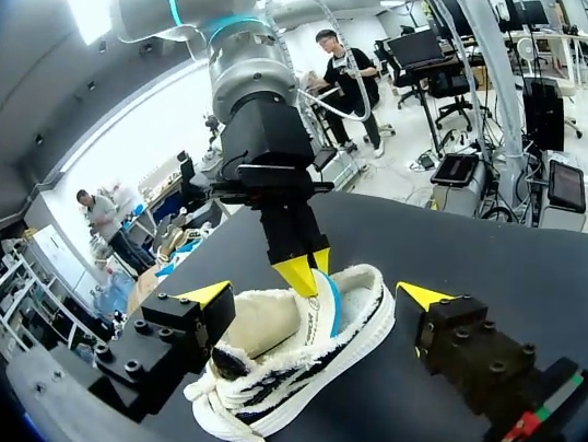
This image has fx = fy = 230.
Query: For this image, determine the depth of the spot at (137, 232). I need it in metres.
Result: Approximately 3.416 metres.
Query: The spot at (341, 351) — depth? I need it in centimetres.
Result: Roughly 13.6 centimetres.
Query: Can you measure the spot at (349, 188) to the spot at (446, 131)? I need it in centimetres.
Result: The distance is about 115.4 centimetres.
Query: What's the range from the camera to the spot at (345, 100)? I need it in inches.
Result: Around 84.5 inches.
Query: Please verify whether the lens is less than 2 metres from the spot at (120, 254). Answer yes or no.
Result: No.
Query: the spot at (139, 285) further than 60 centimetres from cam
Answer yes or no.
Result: Yes.
